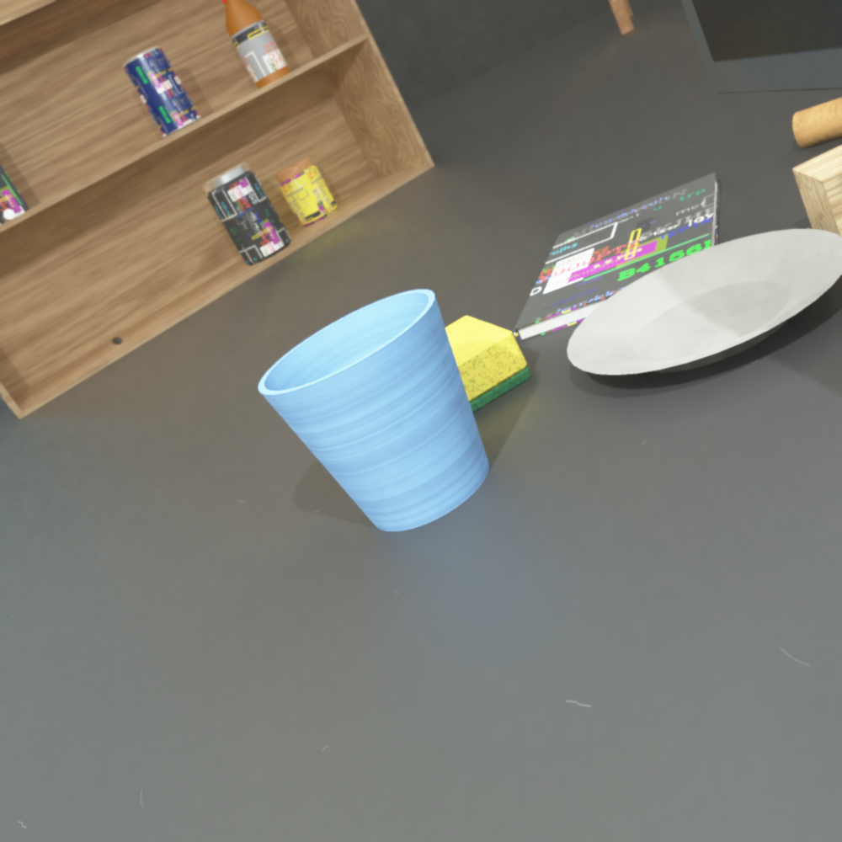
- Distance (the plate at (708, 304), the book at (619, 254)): 0.14m
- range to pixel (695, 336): 0.44m
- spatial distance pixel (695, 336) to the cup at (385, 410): 0.17m
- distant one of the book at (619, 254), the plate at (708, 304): the book
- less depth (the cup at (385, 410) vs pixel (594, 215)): the cup at (385, 410)
